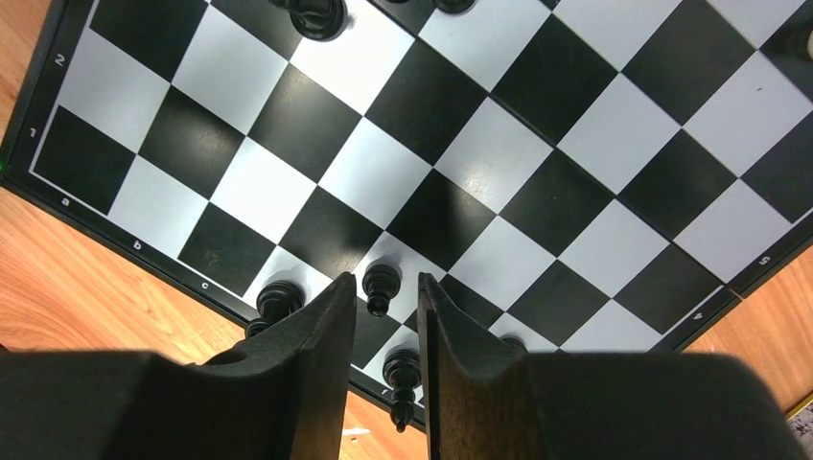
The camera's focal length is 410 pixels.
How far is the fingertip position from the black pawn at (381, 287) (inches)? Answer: 0.8 in.
